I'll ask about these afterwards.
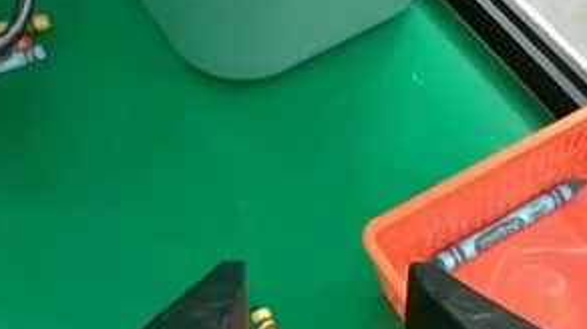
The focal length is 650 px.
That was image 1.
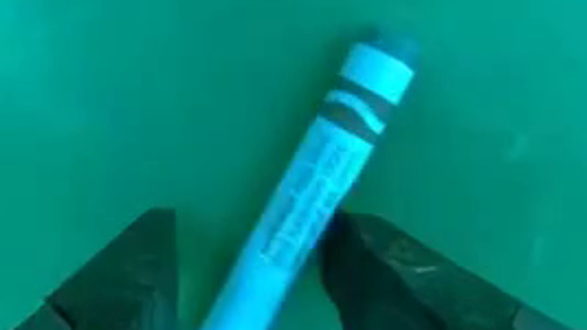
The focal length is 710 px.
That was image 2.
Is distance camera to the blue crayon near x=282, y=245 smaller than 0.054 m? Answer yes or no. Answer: No
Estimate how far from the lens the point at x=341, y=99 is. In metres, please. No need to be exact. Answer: 0.10
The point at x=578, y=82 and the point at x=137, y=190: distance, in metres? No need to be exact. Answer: 0.06
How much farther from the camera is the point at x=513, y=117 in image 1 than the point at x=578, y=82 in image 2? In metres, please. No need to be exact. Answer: 0.25
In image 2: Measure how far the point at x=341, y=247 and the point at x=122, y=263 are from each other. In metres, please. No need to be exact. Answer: 0.03
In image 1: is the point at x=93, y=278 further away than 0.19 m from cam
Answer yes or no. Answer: Yes
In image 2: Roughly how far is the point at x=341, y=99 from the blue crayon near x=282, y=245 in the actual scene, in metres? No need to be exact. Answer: 0.02
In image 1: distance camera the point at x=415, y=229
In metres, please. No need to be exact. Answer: 0.27
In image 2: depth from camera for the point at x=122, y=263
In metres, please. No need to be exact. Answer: 0.08
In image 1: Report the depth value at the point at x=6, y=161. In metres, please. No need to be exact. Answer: 0.33
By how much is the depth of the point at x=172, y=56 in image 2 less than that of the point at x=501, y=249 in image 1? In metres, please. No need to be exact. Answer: 0.21
